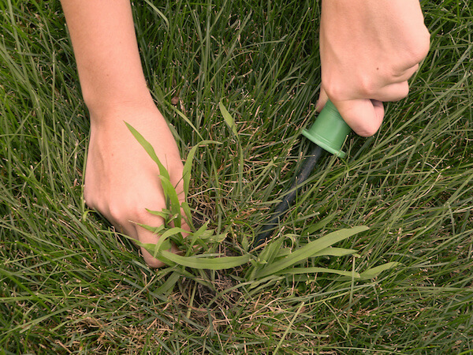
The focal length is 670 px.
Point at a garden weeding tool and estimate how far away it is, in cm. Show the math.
Pixel: (322, 140)
Edges: (255, 247), (338, 113)
Span in pixels = √((338 − 255)² + (247 − 113)²) = 158 px
True span ≈ 13.1 cm
Depth = focal length × true span ÷ span in pixels = 670 × 13.1 ÷ 158 = 55.6 cm
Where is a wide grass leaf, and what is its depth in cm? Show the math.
Pixel: (309, 250)
Edges: (255, 276), (366, 226)
Span in pixels = √((366 − 255)² + (276 − 226)²) = 122 px
True span ≈ 9.2 cm
Depth = focal length × true span ÷ span in pixels = 670 × 9.2 ÷ 122 = 50.5 cm
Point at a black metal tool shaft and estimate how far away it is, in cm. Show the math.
Pixel: (289, 195)
Edges: (255, 247), (320, 147)
Span in pixels = √((320 − 255)² + (247 − 147)²) = 119 px
True span ≈ 9.9 cm
Depth = focal length × true span ÷ span in pixels = 670 × 9.9 ÷ 119 = 55.7 cm
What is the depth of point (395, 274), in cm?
54.5
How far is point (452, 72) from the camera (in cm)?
60.8
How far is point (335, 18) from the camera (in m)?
0.53
